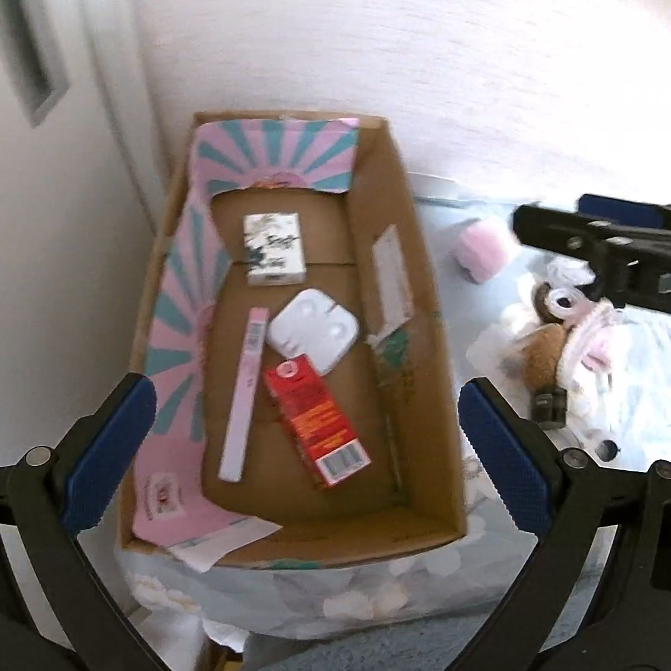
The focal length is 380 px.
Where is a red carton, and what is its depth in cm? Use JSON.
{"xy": [315, 423], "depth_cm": 27.0}
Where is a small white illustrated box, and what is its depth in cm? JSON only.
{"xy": [272, 249], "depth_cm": 36.6}
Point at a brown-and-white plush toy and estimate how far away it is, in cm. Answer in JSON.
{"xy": [560, 328], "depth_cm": 33.4}
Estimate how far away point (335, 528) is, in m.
0.239
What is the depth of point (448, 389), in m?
0.227
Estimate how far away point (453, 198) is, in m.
0.443
